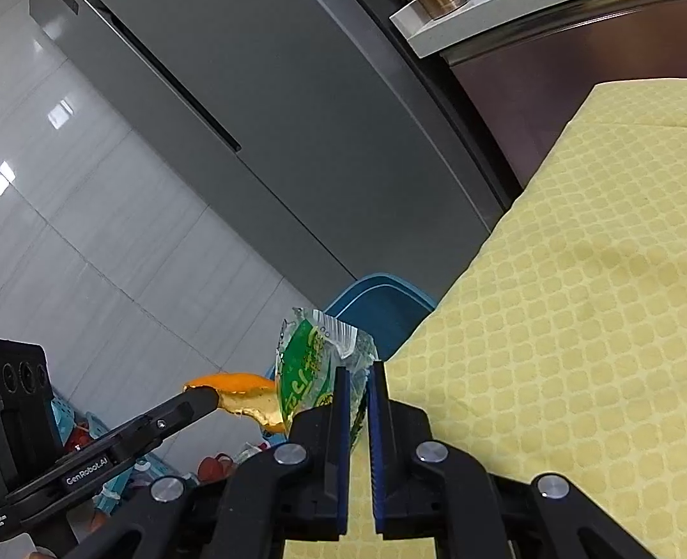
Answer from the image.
(1) Compare pixel [456, 9] with the yellow tablecloth seen at [640, 287]: which one is closer to the camera?
Solution: The yellow tablecloth seen at [640, 287], it seems.
(2) what depth is pixel [577, 479] at
(Unit: centimetres)
Solution: It's about 11.5 cm away.
(3) Please report the distance between the lens and pixel [160, 235]. (Unit: centimetres)
Solution: It's 120.8 cm away.
(4) How far into the scene is pixel [489, 15], counting from the camera (centimetres)?
Solution: Depth: 42.3 cm.
(5) Which one is closer to the lens, pixel [126, 102] or pixel [448, 494], in this image?
Solution: Closer: pixel [448, 494]
